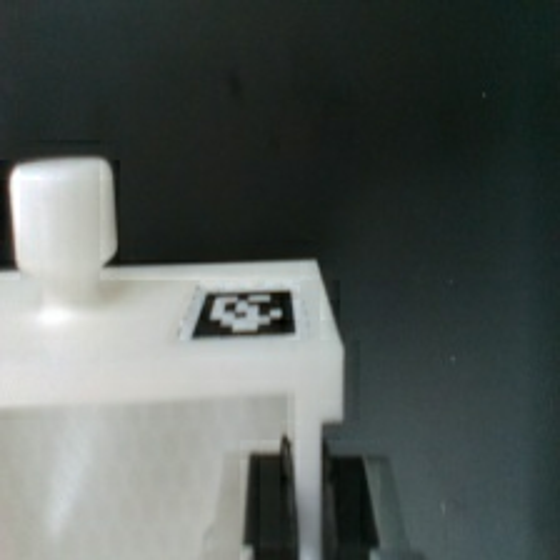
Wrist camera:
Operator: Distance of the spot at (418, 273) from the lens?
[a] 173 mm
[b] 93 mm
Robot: [a] 173 mm
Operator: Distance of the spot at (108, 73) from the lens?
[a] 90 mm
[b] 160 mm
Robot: [b] 160 mm
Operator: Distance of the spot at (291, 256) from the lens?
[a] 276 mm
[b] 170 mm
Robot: [b] 170 mm
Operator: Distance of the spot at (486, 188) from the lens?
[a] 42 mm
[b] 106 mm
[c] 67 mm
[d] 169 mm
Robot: [d] 169 mm
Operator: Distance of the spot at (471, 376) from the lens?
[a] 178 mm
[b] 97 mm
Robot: [a] 178 mm
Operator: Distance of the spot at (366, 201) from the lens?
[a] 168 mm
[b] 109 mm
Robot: [a] 168 mm
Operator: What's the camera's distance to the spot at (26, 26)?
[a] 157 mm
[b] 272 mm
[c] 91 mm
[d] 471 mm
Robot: [a] 157 mm
